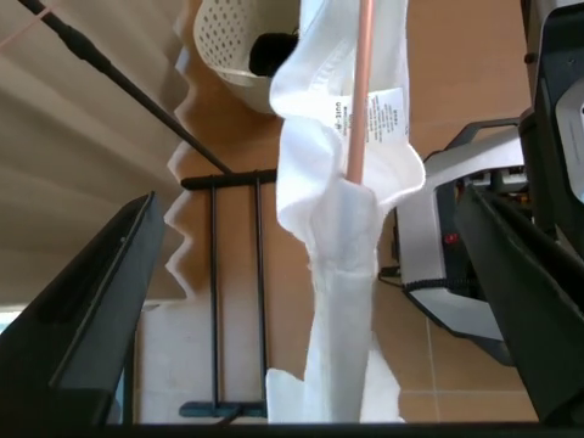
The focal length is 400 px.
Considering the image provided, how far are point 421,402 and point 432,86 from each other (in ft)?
3.20

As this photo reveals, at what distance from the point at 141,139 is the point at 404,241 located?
83.3cm

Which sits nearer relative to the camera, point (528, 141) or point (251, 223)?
point (528, 141)

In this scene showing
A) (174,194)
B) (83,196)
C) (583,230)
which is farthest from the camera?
(174,194)

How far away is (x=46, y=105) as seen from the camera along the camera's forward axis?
0.78 m

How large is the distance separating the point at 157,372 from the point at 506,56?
5.063 ft

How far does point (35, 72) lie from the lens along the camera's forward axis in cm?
80.6

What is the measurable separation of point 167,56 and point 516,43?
1.16m

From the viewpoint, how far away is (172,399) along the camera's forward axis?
4.171 feet

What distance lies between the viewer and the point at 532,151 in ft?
1.56

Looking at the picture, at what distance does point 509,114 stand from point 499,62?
184 millimetres

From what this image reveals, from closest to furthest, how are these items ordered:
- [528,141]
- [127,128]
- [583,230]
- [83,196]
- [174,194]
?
[583,230] → [528,141] → [83,196] → [127,128] → [174,194]

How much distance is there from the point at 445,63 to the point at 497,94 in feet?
0.63

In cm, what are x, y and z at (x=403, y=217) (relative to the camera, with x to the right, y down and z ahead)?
(28.2, -0.5, 101.0)

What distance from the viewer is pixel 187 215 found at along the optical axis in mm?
1378

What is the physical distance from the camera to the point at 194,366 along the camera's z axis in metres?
1.27

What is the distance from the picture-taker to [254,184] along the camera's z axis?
1.33 metres

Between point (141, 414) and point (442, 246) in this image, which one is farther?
point (141, 414)

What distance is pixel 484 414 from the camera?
41.66 inches

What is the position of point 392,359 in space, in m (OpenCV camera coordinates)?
(0.289, 0.407, 1.144)

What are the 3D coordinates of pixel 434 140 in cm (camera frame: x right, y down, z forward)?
(45.5, -25.2, 126.7)

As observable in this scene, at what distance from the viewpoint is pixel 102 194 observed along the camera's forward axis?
1018 millimetres
